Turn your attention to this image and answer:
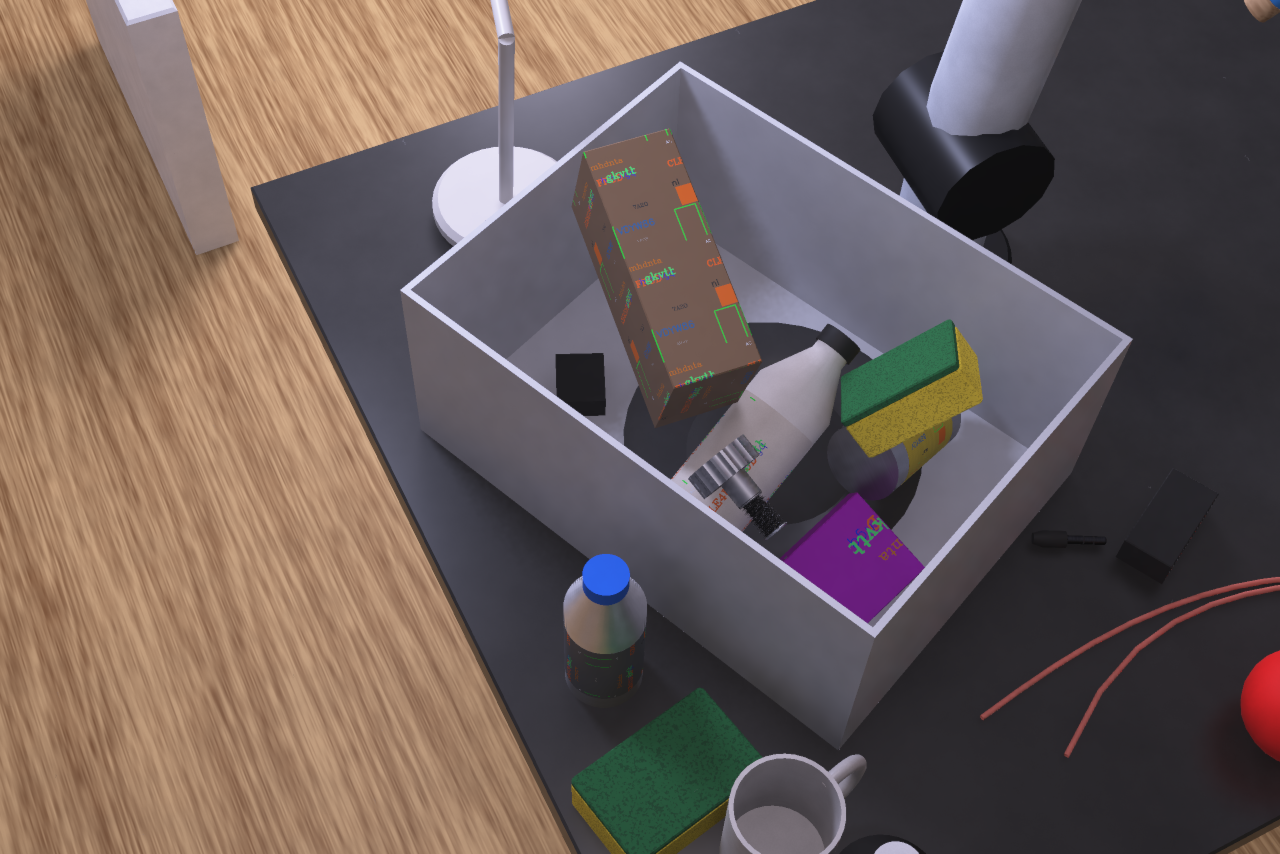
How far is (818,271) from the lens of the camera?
129.2 centimetres

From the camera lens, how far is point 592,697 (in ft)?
3.667

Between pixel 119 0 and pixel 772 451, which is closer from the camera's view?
pixel 772 451

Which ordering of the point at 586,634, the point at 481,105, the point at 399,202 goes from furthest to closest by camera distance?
the point at 481,105
the point at 399,202
the point at 586,634

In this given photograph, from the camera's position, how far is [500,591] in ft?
3.864

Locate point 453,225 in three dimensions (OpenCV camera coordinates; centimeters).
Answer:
(-15.4, -16.7, 134.7)

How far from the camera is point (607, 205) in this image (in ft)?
3.530

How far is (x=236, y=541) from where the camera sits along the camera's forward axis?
82.54 inches

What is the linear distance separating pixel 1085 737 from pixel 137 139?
1850 millimetres

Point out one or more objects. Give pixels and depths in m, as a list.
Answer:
- bolt [737,483]: 1.086 m
- box [854,558]: 1.138 m

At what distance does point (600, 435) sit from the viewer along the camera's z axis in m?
1.052

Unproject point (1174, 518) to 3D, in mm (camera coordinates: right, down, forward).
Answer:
(393, 67, 1198)

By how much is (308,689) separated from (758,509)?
1054 mm

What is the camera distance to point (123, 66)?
230.4 cm

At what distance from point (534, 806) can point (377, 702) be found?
23.4 cm

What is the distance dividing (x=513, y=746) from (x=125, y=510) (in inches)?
23.95

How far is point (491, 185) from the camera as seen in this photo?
1373mm

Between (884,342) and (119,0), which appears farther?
(119,0)
